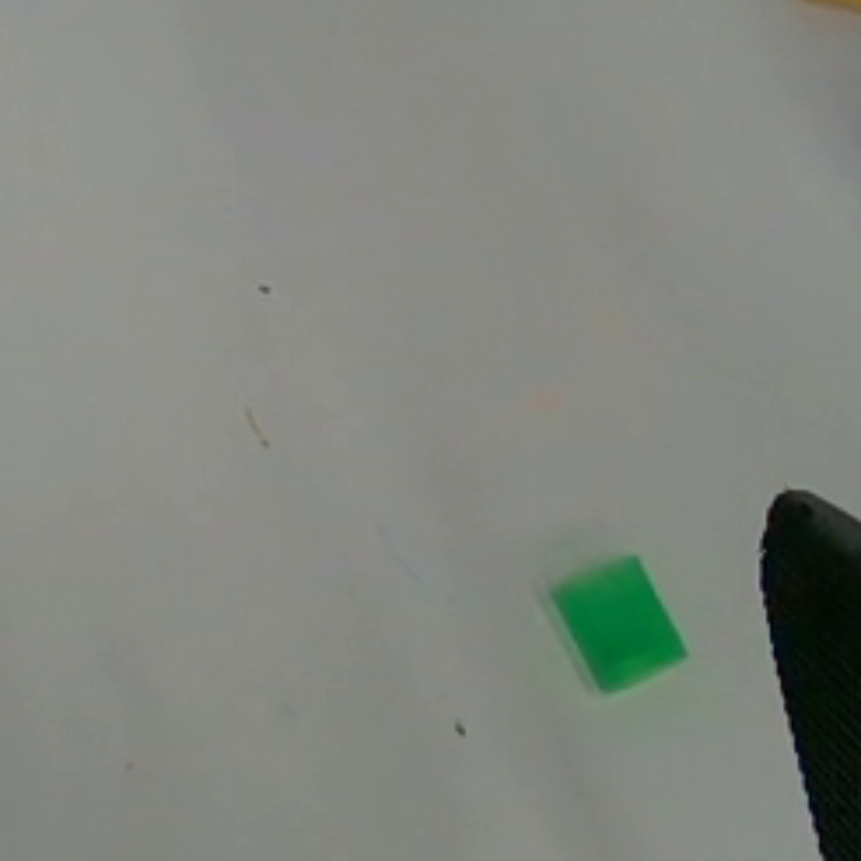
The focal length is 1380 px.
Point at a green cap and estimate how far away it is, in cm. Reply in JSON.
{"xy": [614, 617], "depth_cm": 36.5}
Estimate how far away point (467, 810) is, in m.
0.338
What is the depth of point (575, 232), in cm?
43.6
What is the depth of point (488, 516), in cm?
38.0
